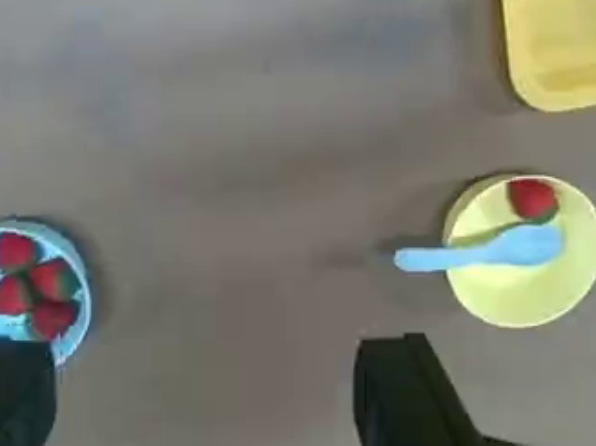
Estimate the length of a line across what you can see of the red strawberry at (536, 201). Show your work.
Real span ≈ 3.3 cm
Endpoints: (511, 201), (556, 201)
Span in pixels = 556 - 511 = 45 px
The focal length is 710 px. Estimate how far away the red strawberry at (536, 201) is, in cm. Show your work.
Depth = focal length * real span / span in pixels = 710 * 3.3 / 45 = 52.1 cm
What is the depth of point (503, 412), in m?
0.601
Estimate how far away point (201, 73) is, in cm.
52.7
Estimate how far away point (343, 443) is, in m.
0.602
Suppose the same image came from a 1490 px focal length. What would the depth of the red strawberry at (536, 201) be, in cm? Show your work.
Depth = focal length * real span / span in pixels = 1490 * 3.3 / 45 = 109.3 cm
